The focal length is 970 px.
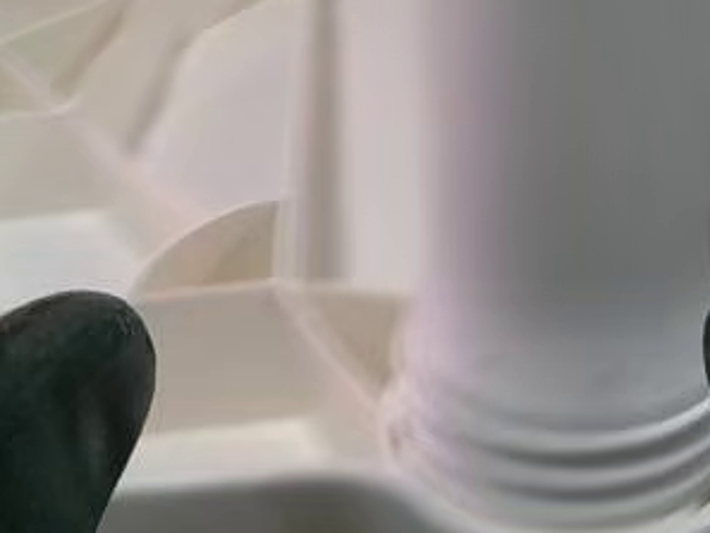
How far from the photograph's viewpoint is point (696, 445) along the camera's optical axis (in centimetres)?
12.2

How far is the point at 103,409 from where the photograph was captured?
0.087m

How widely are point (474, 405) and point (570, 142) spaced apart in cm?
3.8

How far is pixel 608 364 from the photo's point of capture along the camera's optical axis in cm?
11.9

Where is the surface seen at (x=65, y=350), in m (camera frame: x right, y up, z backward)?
(-0.025, -0.007, -0.084)

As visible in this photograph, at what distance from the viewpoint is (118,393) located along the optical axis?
9.1cm

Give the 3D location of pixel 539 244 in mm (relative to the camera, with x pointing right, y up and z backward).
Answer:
(22, 3, -115)

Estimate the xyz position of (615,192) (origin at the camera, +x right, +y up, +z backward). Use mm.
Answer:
(30, 9, -111)

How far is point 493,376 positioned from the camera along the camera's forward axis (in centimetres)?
12.4

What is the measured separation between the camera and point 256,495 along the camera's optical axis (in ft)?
0.455

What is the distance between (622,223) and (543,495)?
0.038 metres

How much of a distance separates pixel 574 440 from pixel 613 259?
2.4 cm

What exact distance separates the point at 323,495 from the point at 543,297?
4.4 cm

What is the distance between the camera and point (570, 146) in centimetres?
10.9

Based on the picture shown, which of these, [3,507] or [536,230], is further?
[536,230]

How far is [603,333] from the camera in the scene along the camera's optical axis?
11.8 cm

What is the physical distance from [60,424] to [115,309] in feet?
0.066

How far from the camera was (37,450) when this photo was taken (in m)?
0.073

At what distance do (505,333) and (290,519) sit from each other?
44 mm
